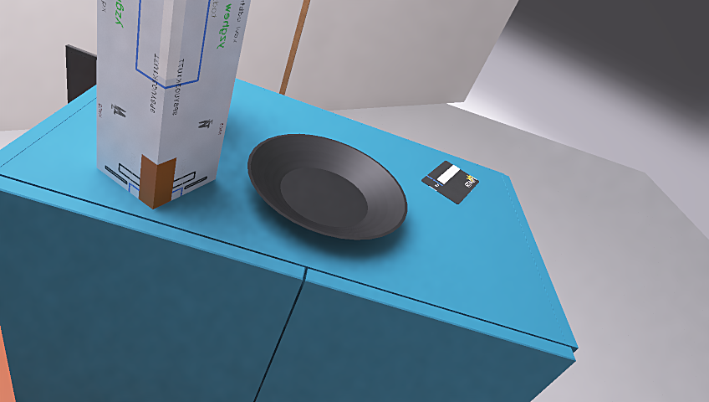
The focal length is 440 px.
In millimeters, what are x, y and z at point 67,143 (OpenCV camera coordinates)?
(-247, -49, 380)

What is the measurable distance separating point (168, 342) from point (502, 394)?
0.320 m

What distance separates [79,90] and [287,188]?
680 mm

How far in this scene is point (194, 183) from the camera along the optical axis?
1.258 feet

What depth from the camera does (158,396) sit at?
47.0 cm

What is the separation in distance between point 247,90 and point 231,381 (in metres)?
0.344

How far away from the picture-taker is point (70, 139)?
38.5cm

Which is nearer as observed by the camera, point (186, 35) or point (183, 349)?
point (186, 35)

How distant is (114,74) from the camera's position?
31.2cm

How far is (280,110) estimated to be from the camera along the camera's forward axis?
0.555 m

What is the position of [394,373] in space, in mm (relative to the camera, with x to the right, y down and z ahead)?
(37, 162, 417)

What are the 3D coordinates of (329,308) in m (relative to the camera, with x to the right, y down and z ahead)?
(-0.021, 0.090, 0.370)

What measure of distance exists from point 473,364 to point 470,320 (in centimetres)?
5.1

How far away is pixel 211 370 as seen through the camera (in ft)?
1.427

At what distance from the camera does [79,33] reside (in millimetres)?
2405

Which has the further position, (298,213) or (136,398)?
(136,398)

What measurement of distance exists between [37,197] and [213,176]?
132 mm

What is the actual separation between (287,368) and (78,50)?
0.745m

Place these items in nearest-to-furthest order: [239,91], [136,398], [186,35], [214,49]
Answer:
[186,35], [214,49], [136,398], [239,91]

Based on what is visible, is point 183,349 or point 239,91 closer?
point 183,349

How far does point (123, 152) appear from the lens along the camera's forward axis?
1.123 feet

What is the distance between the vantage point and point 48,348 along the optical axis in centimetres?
43.2

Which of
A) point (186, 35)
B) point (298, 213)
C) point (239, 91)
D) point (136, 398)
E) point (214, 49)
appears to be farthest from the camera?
point (239, 91)
